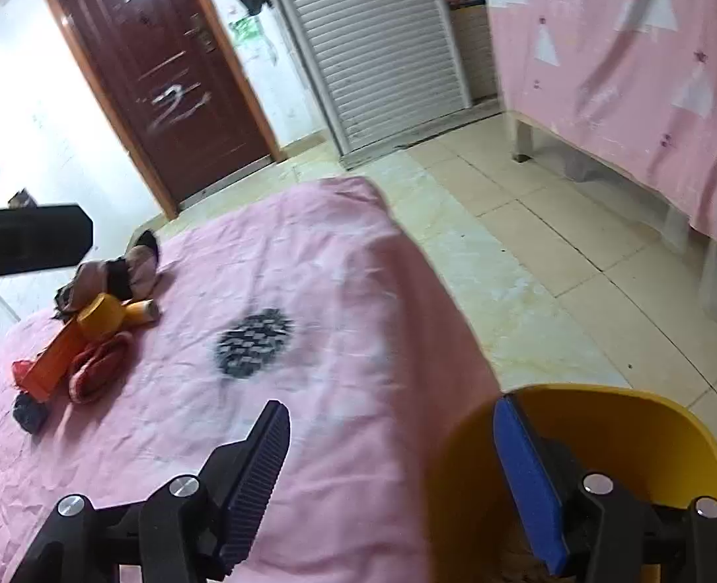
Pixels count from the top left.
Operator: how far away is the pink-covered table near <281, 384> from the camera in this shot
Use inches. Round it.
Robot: ~8 inches
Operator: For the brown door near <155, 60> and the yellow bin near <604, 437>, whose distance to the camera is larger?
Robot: The brown door
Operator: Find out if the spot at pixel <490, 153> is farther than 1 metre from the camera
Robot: Yes
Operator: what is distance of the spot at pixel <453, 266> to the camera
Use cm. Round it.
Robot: ~133 centimetres
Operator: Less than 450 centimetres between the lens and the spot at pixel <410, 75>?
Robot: Yes
